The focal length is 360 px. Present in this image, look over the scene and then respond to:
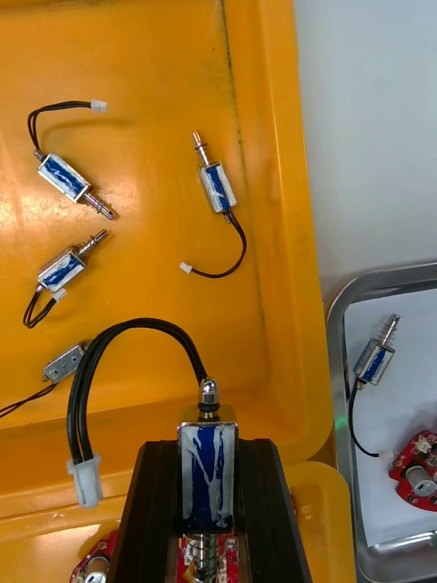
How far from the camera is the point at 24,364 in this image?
0.251 m

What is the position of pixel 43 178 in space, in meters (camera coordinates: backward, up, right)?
(-0.232, 0.068, -0.109)

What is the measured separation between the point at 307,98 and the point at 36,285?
22.2 cm

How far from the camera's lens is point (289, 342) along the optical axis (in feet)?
0.685

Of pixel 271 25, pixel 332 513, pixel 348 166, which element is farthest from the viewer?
pixel 348 166

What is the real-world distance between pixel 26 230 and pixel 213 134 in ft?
0.458

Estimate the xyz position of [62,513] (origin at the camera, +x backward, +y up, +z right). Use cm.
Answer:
(-20.2, -13.2, -8.4)

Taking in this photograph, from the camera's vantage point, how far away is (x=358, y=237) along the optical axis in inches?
10.09

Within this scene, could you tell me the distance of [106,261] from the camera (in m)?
0.244

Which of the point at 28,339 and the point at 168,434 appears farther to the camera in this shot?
the point at 28,339

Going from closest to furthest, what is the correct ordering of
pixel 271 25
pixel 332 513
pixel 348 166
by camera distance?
pixel 271 25 → pixel 332 513 → pixel 348 166

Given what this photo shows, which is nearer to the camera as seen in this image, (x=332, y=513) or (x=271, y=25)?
(x=271, y=25)

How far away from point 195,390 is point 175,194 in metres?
0.141

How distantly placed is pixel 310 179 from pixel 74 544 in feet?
1.079

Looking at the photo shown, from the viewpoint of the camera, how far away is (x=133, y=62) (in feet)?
0.738

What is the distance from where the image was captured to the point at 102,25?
22.0cm

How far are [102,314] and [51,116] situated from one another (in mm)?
133

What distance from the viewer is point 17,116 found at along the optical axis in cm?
22.4

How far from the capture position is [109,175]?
23.5 centimetres

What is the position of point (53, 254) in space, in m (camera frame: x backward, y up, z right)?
(-0.241, 0.019, -0.106)

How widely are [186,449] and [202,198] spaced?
0.579 ft

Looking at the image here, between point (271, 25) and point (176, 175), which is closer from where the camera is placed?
point (271, 25)

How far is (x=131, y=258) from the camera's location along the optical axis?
0.804 ft
